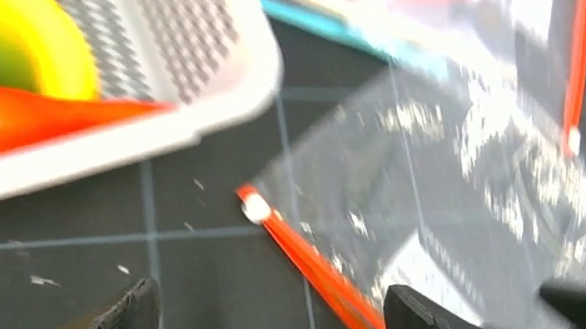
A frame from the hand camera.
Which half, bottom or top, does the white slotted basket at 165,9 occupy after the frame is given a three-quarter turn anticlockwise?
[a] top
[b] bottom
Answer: a
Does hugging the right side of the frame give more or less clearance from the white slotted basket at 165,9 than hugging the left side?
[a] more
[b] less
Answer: a
